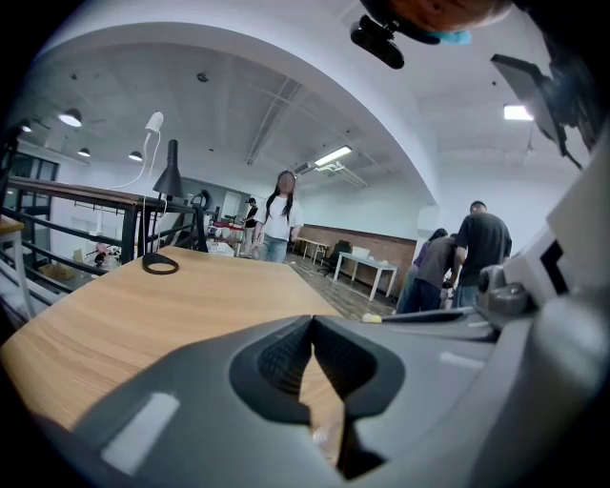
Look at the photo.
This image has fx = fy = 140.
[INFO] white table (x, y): column 362, row 259
